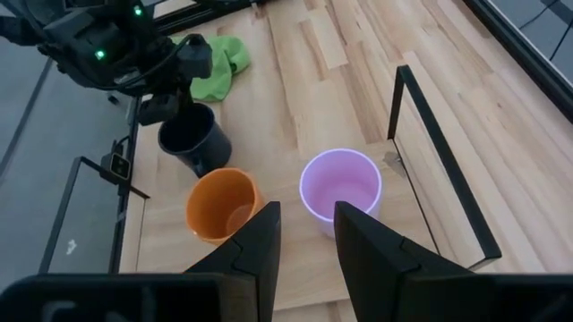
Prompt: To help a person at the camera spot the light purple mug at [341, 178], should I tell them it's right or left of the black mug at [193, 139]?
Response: right

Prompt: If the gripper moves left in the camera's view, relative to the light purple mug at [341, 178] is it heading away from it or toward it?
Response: away from it

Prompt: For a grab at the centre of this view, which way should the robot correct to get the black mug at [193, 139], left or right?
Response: left

